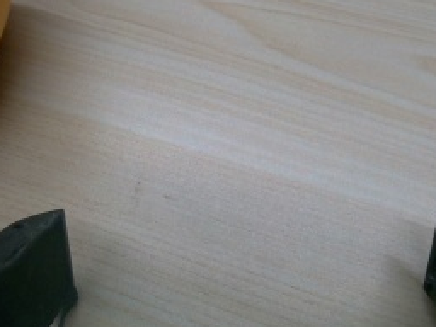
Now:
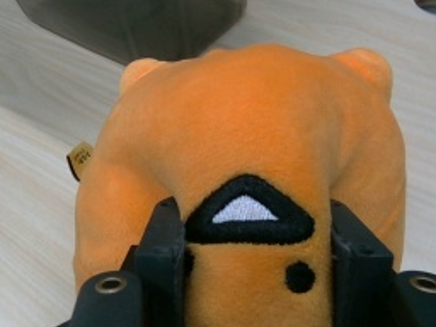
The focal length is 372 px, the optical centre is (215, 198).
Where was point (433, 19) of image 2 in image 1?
out of view
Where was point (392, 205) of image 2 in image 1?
out of view
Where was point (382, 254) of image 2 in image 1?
on the gripper
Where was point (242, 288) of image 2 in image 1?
out of view
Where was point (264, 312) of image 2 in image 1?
out of view
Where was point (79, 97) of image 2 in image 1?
out of view
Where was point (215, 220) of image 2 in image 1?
out of view
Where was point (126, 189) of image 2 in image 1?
out of view
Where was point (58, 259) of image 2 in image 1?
out of view
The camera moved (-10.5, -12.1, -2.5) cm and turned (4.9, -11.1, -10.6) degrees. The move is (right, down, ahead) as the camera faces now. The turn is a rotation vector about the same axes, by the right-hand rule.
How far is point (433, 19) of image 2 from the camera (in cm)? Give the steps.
In image 1: out of view, so can't triangulate
Estimated depth ≈ 31.0 cm
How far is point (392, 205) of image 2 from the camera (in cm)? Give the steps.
In image 1: out of view, so can't triangulate
Estimated depth ≈ 11.2 cm
